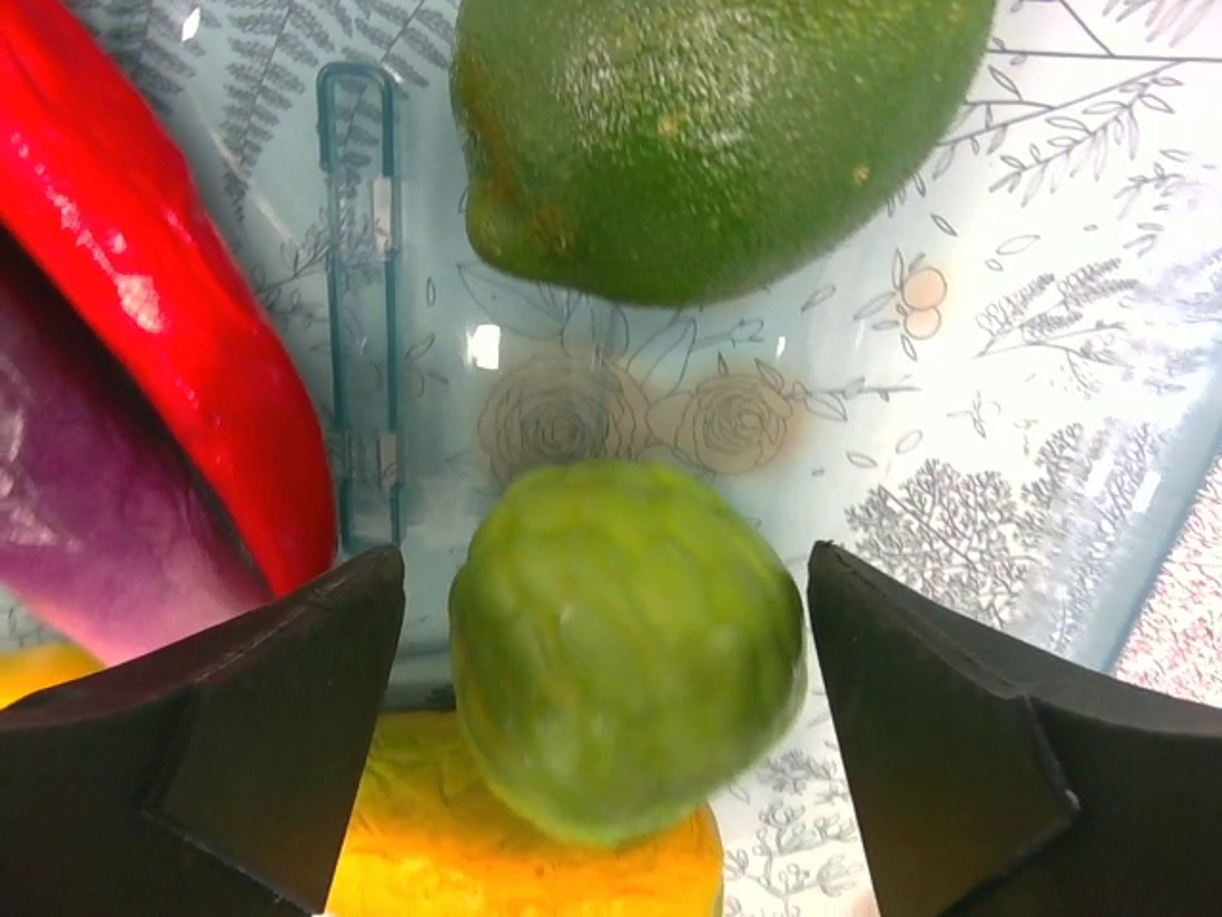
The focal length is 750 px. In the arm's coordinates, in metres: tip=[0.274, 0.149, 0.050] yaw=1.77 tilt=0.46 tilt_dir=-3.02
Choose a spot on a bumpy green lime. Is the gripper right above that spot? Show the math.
Bumpy green lime: pixel (631, 640)
Going straight down, the gripper lands at: (604, 563)
Error right in the image ≈ 0.003 m
Error up in the image ≈ 0.006 m, ignoring height (the point only appears below the landing spot because of the viewpoint)
Image right, in the arm's axes = (cos(yaw), sin(yaw)) = (cos(1.77), sin(1.77)) = (-0.198, 0.980)
Image up, in the arm's axes = (-sin(yaw), cos(yaw)) = (-0.980, -0.198)
Move = error right × image right + error up × image up = 0.003 × (-0.198, 0.980) + 0.006 × (-0.980, -0.198) = (-0.006, 0.002) m
Target = tip + move = (0.274, 0.149) + (-0.006, 0.002) = (0.268, 0.151) m
Distance to move = √((-0.006)² + 0.002²) = 0.006 m
Lined up (within 0.02 m)? 0.006 < 0.02, so yes
